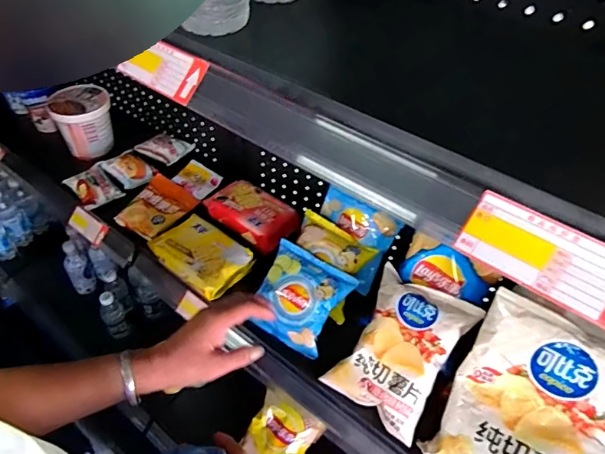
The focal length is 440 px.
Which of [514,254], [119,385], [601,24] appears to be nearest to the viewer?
[514,254]

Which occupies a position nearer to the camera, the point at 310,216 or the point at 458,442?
the point at 458,442

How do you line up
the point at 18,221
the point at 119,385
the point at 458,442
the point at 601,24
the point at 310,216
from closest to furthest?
the point at 601,24, the point at 119,385, the point at 458,442, the point at 310,216, the point at 18,221

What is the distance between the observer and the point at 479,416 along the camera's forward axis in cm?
51.6

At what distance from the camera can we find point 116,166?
2.597 ft

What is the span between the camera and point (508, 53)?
44.5 cm

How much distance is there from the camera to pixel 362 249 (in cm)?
64.7

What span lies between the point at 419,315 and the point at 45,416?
42.5 centimetres

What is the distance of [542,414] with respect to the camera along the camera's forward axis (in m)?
0.505

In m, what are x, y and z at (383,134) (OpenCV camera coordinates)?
(0.052, -0.060, 0.293)

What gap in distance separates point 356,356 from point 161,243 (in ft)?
1.102

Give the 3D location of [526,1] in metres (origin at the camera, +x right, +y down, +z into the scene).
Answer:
(0.202, -0.204, 0.417)

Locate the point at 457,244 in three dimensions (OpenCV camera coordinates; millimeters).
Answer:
(88, 10, 261)

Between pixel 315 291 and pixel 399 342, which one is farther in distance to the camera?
pixel 315 291

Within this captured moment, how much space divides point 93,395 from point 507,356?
449 millimetres

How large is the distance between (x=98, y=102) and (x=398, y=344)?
0.676 meters

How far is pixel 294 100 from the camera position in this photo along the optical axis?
32.0 centimetres

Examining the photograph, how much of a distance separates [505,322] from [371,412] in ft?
0.652

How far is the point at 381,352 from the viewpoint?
0.544 meters

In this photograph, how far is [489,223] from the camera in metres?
0.259

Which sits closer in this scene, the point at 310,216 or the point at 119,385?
the point at 119,385

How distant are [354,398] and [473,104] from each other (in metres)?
0.372

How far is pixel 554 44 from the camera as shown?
1.383 feet
